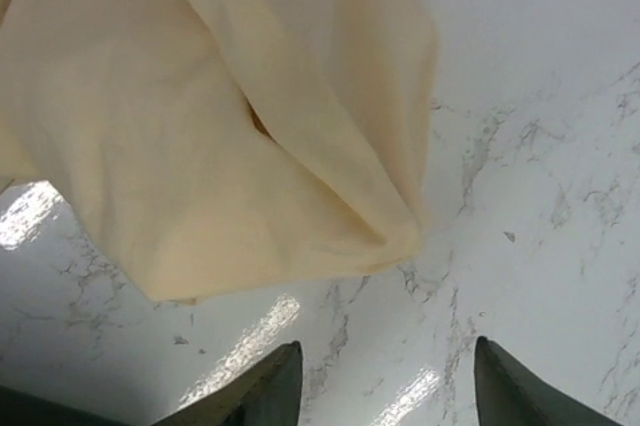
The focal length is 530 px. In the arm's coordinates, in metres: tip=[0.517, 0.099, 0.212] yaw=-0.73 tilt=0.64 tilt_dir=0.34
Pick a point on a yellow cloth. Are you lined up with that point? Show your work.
Yellow cloth: pixel (225, 117)
Where the gripper would land if it went straight down: (322, 274)
Gap right in the image ≈ -0.033 m
Gap up in the image ≈ 0.064 m
Image right, in the arm's axes = (cos(yaw), sin(yaw)) = (cos(-0.73), sin(-0.73)) = (0.745, -0.667)
Image up, in the arm's axes = (-sin(yaw), cos(yaw)) = (0.667, 0.745)
Move = gap right × image right + gap up × image up = -0.033 × (0.745, -0.667) + 0.064 × (0.667, 0.745) = (0.018, 0.070) m
Target = tip + move = (0.517, 0.099) + (0.018, 0.070) = (0.535, 0.169) m
Distance to move = √(0.018² + 0.070²) = 0.072 m
Lined up (within 0.02 m)? 0.072 ≥ 0.02, so no
